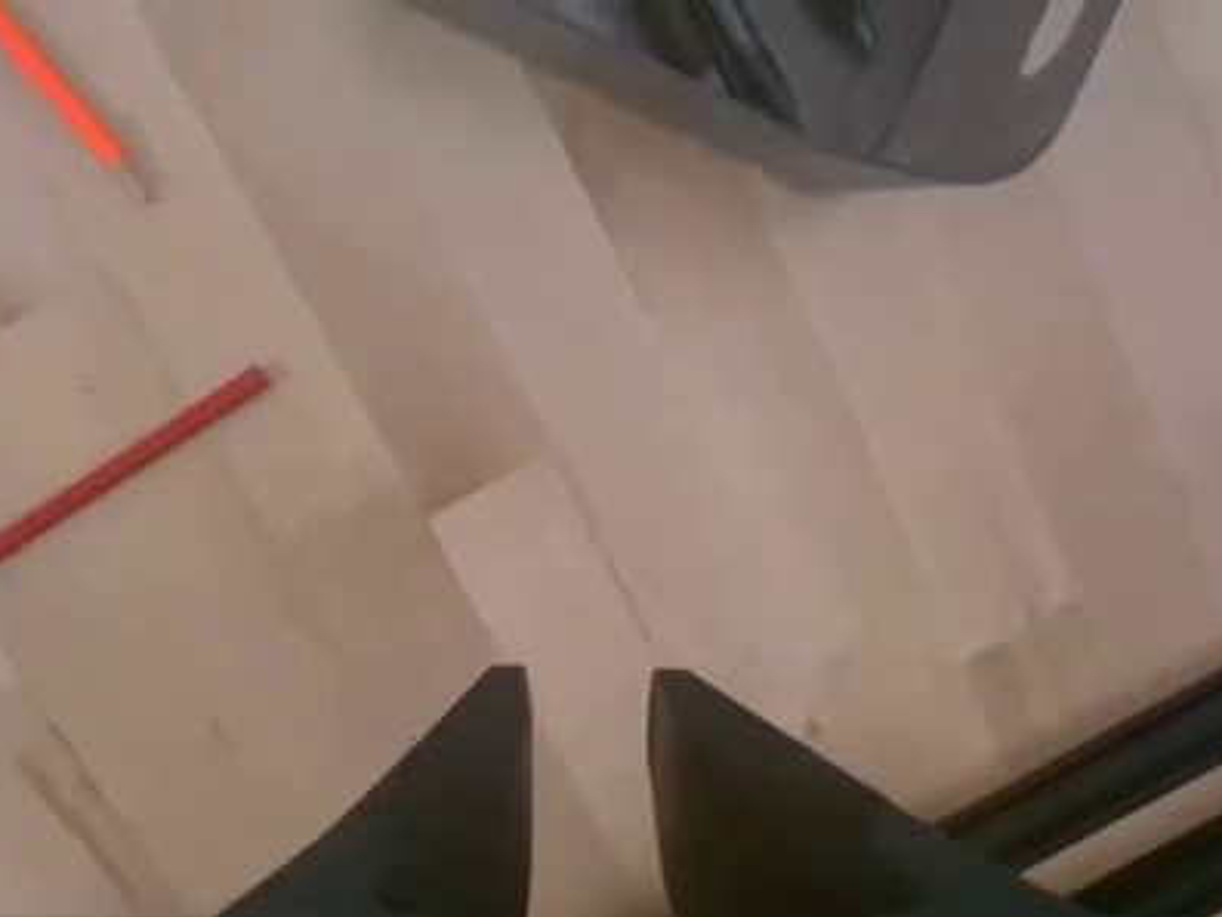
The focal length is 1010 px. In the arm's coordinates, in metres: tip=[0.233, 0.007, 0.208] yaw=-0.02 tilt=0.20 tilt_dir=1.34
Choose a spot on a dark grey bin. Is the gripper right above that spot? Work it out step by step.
Dark grey bin: pixel (856, 75)
Where the gripper would land: (514, 502)
Offset right in the picture ~ 0.105 m
Offset up in the picture ~ 0.134 m
Picture right, in the arm's axes = (cos(yaw), sin(yaw)) = (cos(-0.02), sin(-0.02)) = (1.000, -0.020)
Picture up, in the arm's axes = (-sin(yaw), cos(yaw)) = (0.020, 1.000)
Move = offset right * picture right + offset up * picture up = 0.105 * (1.000, -0.020) + 0.134 * (0.020, 1.000) = (0.108, 0.132) m
Goal = tip + move = (0.233, 0.007) + (0.108, 0.132) = (0.341, 0.139) m
Distance to move = sqrt(0.108**2 + 0.132**2) = 0.171 m
Lined up (within 0.02 m)? 0.171 >= 0.02, so no
